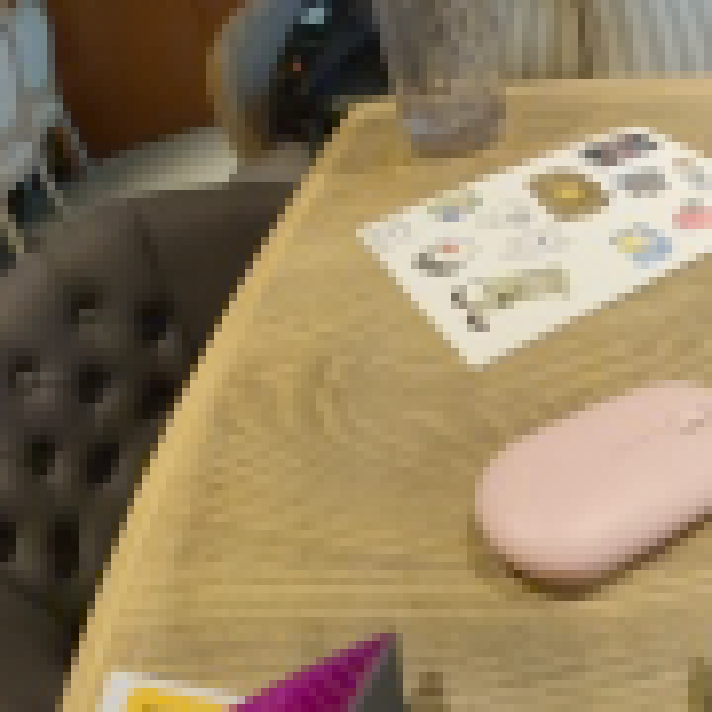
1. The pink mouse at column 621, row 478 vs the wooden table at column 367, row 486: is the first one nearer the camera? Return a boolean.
true
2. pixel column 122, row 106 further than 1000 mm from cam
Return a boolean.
true
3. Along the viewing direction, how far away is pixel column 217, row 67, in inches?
44.4 in
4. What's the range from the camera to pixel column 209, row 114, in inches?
126.5 in
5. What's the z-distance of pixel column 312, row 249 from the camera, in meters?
0.418 m
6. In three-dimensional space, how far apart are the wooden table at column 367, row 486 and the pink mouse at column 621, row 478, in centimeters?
10.0 cm
